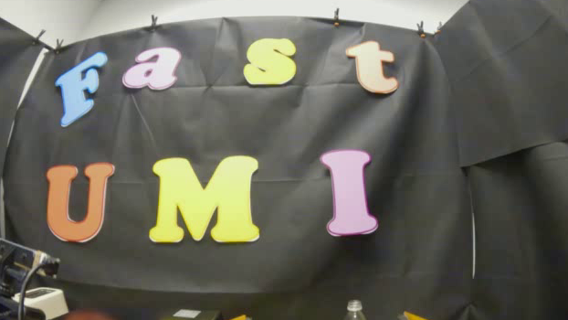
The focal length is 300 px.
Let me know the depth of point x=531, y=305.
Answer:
465 millimetres
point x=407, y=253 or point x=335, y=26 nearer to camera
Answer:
point x=407, y=253
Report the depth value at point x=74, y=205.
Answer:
833 millimetres
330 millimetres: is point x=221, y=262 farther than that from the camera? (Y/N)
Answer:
Y
